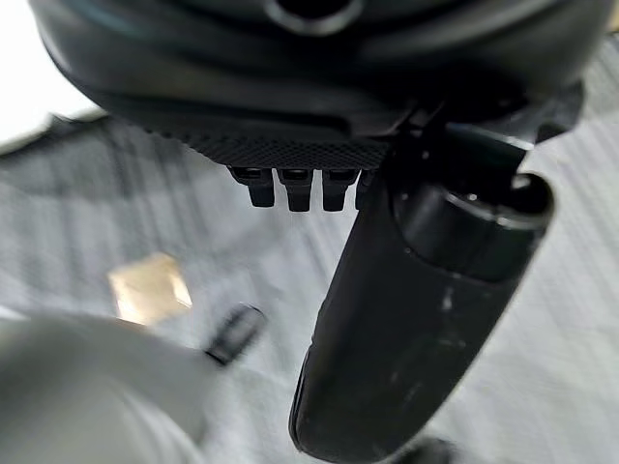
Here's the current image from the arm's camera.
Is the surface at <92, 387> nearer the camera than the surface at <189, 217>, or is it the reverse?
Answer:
the surface at <92, 387>
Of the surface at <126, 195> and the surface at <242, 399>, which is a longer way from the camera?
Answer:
the surface at <126, 195>
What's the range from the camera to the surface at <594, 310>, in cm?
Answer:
64.4 cm
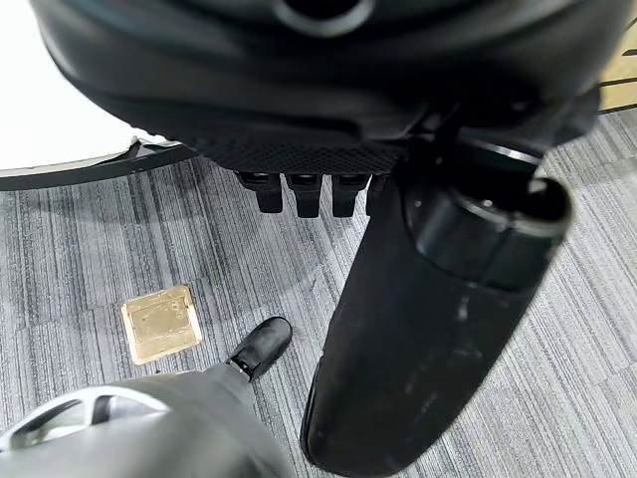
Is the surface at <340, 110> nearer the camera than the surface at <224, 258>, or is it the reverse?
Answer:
the surface at <340, 110>
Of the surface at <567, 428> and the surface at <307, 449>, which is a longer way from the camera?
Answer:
the surface at <567, 428>
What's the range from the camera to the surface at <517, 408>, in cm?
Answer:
63.7 cm
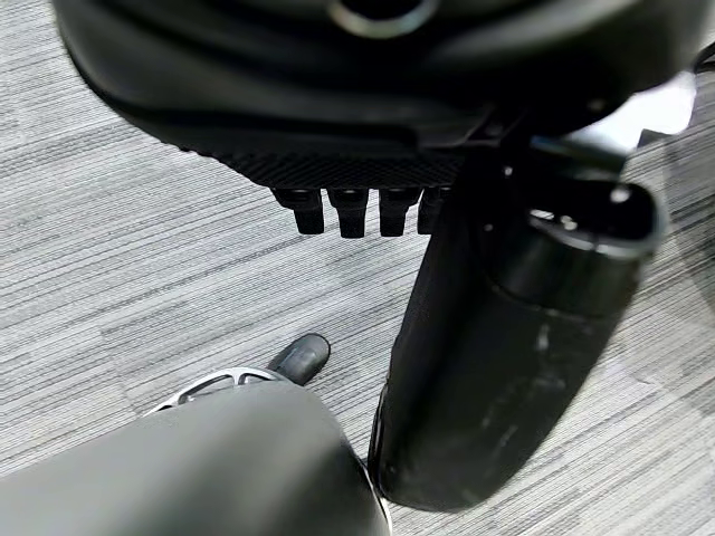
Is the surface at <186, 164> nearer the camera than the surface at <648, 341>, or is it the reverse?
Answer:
the surface at <186, 164>
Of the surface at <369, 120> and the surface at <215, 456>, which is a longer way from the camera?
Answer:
the surface at <215, 456>
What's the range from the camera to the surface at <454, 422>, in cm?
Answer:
6.1 cm
